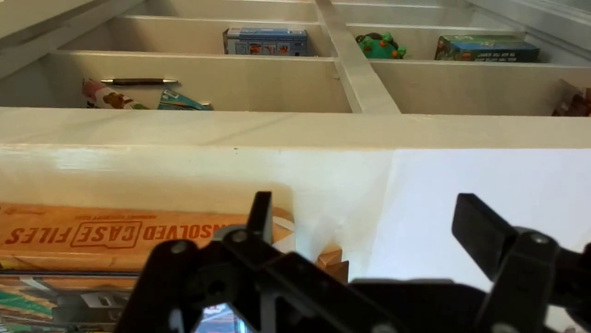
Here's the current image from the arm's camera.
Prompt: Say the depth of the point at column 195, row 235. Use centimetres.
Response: About 28.0 centimetres

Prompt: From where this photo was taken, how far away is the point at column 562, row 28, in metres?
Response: About 0.736 metres

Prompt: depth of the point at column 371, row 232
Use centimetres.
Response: About 33.1 centimetres

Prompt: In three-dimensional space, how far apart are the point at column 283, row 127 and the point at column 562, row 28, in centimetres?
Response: About 78.2 centimetres

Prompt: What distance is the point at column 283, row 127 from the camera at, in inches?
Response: About 11.5 inches

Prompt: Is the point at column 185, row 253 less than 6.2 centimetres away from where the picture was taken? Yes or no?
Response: No

